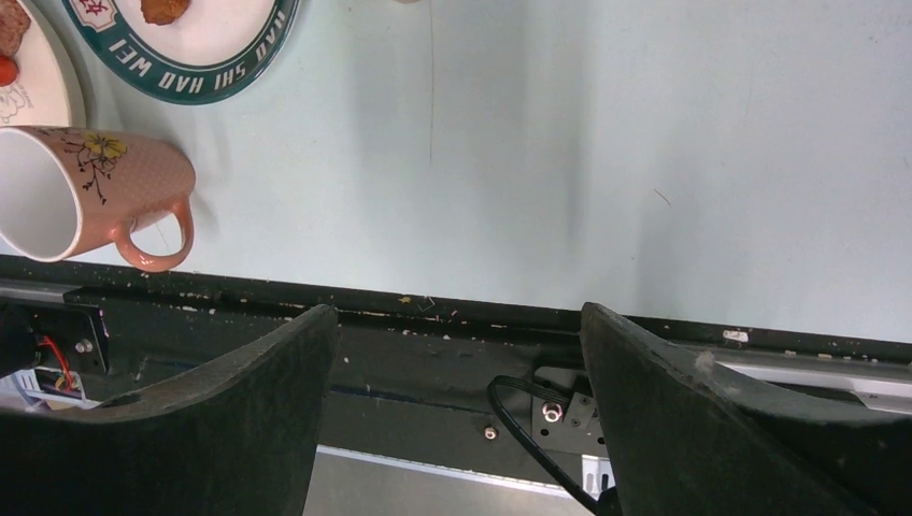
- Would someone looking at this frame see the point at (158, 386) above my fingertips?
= no
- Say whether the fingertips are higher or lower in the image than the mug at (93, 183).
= lower
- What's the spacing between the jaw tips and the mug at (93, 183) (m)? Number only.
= 0.260
